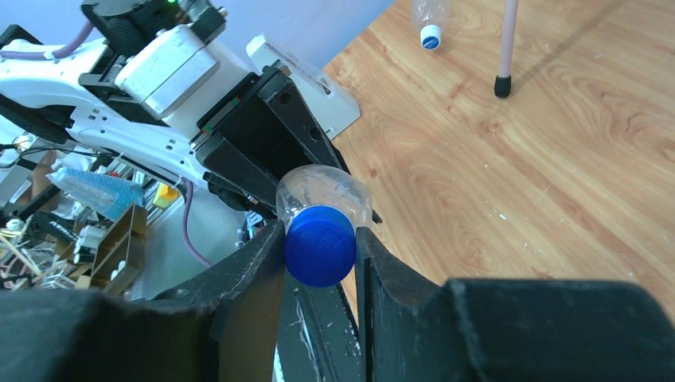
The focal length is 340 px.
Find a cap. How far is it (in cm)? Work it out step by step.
Location: (319, 247)
Edges: (319, 205), (319, 286)
Apparent span = 286 - 205 = 81 px
True span ~ 3.2 cm
Distance from the camera = focal length * true span / apparent span = 340 * 3.2 / 81 = 13.4 cm
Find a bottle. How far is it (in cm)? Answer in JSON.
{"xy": [329, 219], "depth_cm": 13.2}
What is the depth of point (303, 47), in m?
0.733
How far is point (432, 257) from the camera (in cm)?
39.7
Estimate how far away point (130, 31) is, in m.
0.210
